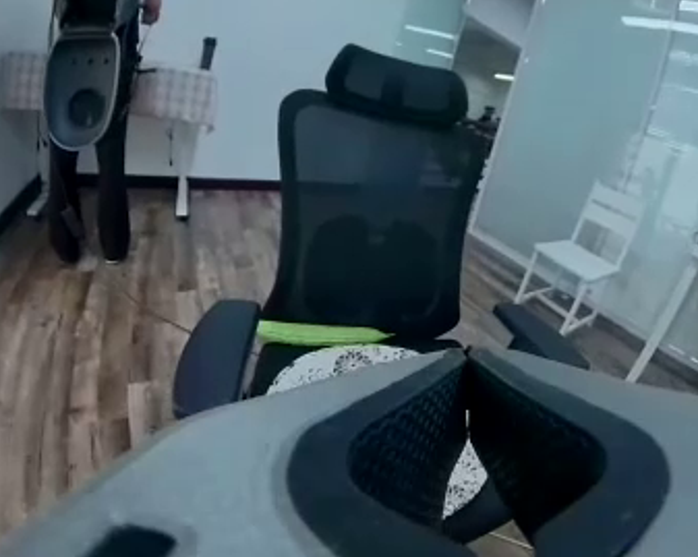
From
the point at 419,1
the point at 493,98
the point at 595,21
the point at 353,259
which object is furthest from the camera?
the point at 493,98

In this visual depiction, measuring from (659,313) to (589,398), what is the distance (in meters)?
2.166

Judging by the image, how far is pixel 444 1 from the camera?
205.0 centimetres

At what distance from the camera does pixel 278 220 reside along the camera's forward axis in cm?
221.5

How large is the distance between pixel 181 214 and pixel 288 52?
1.320 metres

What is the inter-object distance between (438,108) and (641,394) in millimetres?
773

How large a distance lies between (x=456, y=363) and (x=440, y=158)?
0.707 metres

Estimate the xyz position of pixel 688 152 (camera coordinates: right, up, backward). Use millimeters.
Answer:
(1824, 604, -951)

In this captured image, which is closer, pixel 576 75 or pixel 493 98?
pixel 576 75

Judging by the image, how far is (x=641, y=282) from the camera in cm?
138.8

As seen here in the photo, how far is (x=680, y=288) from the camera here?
86.6cm

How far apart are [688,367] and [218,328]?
7.631ft

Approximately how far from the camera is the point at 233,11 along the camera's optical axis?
166.3 cm

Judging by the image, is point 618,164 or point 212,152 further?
point 212,152

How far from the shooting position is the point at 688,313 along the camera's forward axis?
1160 mm

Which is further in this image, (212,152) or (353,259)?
(212,152)

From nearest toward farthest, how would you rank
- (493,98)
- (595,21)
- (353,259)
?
(353,259)
(595,21)
(493,98)

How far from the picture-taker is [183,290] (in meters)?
1.472

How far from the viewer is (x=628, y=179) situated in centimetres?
131.6

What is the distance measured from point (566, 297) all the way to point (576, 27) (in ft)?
6.466

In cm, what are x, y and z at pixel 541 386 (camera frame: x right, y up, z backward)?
(5.1, -3.3, -7.7)

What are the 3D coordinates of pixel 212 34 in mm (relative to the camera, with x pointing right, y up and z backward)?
(-1024, 1500, -1718)

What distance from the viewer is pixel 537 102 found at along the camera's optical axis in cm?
174.6
